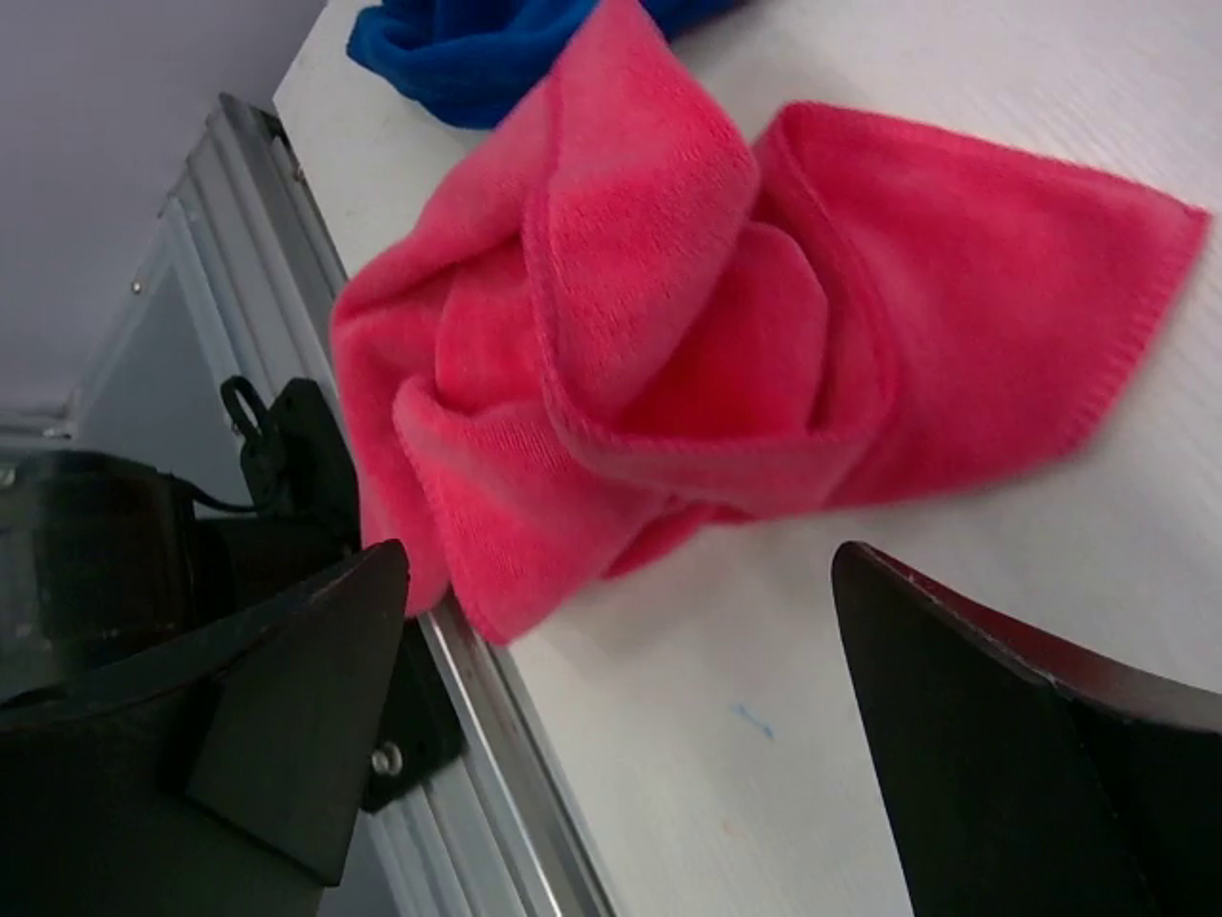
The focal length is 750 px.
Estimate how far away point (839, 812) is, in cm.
21.4
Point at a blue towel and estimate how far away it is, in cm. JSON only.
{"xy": [464, 58], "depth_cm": 24.7}
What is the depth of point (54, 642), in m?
0.22
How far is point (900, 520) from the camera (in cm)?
20.6
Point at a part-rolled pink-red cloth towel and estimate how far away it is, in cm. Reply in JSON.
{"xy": [642, 325], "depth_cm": 15.6}
